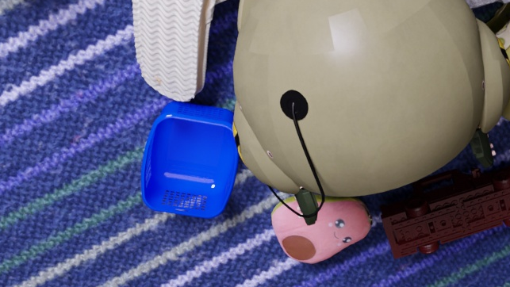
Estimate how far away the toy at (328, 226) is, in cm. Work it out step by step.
Opposite edges: (274, 234), (371, 221)
Physical size ≈ 11.0 cm
Size in pixels = √((371 - 274)² + (234 - 221)²) = 98 px
Focal length ≈ 730 px
Depth = focal length · physical size / size in pixels = 730 · 11.0 / 98 = 81.9 cm
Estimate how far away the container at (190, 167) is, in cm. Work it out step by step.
Opposite edges: (189, 103), (189, 216)
Physical size ≈ 12.1 cm
Size in pixels = 216 - 103 = 113 px
Depth = focal length · physical size / size in pixels = 730 · 12.1 / 113 = 78.2 cm
